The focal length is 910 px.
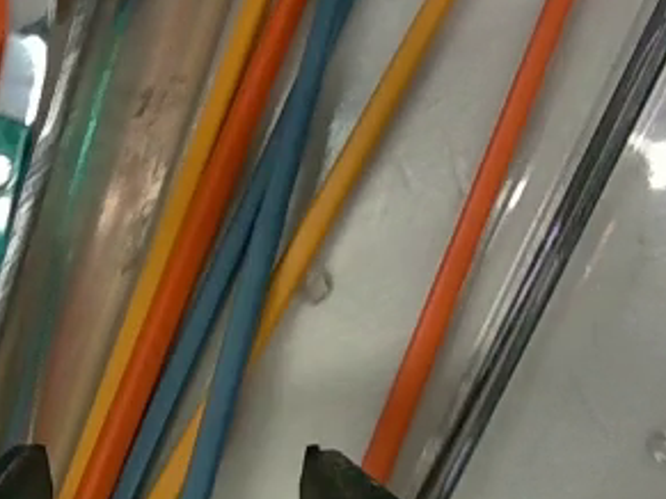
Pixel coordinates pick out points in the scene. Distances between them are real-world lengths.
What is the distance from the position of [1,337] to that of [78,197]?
3.9 cm

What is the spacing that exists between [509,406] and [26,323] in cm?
11.0

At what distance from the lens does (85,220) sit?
0.202 m

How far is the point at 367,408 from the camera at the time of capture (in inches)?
7.78

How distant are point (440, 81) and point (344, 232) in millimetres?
35

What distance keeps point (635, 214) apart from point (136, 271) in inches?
4.07

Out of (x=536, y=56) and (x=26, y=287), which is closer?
(x=536, y=56)

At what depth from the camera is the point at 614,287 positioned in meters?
0.186

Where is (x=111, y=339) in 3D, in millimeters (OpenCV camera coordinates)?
(-52, 21, 207)

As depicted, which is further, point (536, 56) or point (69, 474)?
point (69, 474)

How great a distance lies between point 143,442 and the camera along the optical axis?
0.663 ft

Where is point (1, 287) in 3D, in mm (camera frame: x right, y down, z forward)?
(-78, 8, 203)

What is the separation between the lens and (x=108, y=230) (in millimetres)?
203

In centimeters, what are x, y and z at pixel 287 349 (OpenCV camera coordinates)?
(-1.0, 2.2, 20.0)

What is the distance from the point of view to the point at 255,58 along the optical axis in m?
0.192

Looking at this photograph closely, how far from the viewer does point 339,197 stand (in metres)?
0.192

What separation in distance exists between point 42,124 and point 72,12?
0.025m

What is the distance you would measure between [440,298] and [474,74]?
4.5 cm

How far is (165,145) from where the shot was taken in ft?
0.654

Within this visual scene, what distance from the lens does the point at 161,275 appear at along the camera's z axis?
0.653 ft
